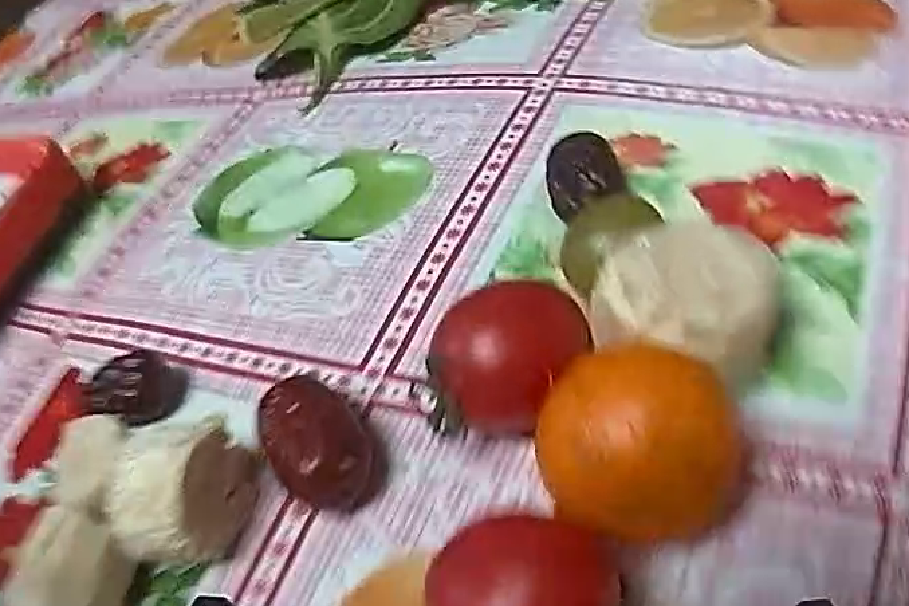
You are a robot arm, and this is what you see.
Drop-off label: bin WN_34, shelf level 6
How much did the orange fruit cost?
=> I can't tell its price from the photo.
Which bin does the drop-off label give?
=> The label gives bin WN_34.
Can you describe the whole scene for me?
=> A pink tablecloth divided into squares with printed fruit and red flowers covers the surface. On it lie an orange fruit, round red ones, dark wrinkled ones, a green one and some pale beige pieces. Part of a red object shows at the left edge, and something green and leafy-looking lies near the top.
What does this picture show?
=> It shows assorted fruits and other food-like items scattered on a pink patterned tablecloth printed with fruit and flowers.
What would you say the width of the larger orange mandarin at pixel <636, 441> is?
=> 36 millimeters
